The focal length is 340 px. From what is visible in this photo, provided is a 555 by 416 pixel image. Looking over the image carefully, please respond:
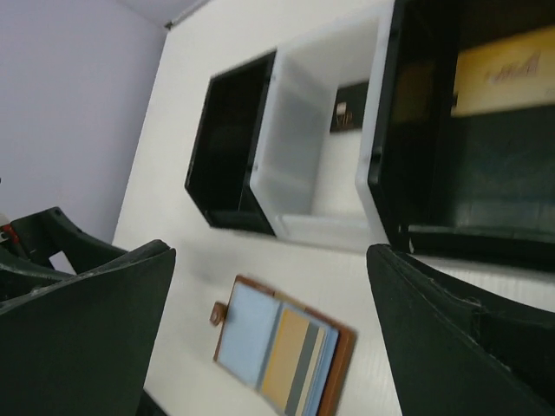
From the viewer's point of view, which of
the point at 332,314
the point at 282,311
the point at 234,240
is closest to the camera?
the point at 332,314

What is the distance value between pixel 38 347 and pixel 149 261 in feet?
0.183

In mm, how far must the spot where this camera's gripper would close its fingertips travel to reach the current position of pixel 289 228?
167

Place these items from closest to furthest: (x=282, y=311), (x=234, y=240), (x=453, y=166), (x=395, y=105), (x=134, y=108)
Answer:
1. (x=395, y=105)
2. (x=453, y=166)
3. (x=282, y=311)
4. (x=234, y=240)
5. (x=134, y=108)

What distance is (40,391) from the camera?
0.221 feet

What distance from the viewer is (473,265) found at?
0.234 m

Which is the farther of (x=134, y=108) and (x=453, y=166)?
(x=134, y=108)

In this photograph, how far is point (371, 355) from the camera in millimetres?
270

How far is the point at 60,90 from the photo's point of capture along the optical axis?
2.352 ft

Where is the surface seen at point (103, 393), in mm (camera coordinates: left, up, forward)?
(45, -50, 89)

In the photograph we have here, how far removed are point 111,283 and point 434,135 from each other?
25.4 cm

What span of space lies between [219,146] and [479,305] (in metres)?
0.371

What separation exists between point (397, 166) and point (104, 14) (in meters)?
0.827

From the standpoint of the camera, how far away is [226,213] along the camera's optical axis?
1.242ft

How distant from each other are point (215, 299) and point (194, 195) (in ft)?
0.447

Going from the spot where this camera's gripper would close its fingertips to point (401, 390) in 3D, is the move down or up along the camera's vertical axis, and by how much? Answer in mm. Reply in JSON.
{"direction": "down", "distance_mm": 42}

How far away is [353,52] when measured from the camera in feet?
0.973

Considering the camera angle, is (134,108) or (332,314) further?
(134,108)

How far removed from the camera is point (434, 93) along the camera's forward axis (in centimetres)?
26.1

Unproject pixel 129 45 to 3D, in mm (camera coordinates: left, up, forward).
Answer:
(350, 385, 812)

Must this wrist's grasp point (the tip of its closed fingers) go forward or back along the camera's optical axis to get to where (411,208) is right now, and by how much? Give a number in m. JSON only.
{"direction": "forward", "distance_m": 0.094}

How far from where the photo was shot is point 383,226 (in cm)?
23.8

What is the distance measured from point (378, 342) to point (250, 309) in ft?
0.480

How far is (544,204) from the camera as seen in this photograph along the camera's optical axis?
212 millimetres

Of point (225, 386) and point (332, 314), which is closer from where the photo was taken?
point (332, 314)

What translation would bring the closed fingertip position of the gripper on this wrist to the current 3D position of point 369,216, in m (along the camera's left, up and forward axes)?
(-0.069, 0.011, 0.091)

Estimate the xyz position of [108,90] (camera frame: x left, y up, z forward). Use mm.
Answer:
(386, 266, 783)
